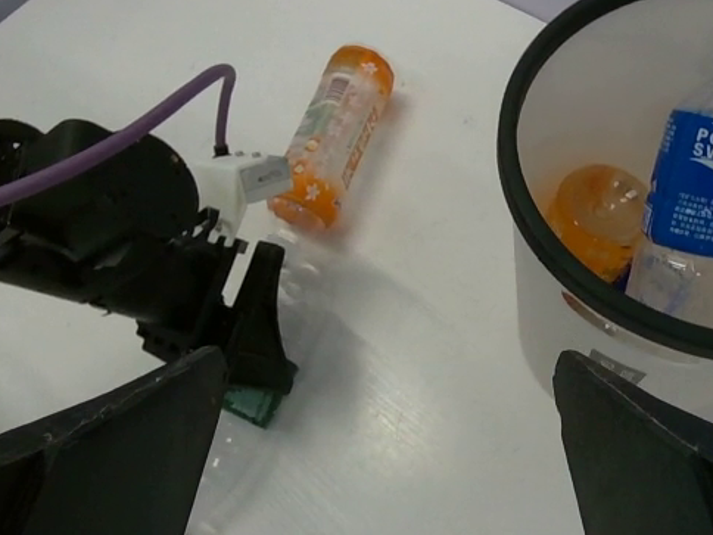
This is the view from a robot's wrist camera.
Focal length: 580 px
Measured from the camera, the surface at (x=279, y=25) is 66.3 cm away.
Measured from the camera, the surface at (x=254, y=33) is 66.7 cm away.
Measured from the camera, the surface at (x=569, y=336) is 27.6 cm away.
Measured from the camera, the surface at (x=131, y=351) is 52.5 cm away.
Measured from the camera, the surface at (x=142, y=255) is 30.5 cm away.
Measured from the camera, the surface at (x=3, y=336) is 56.2 cm away.
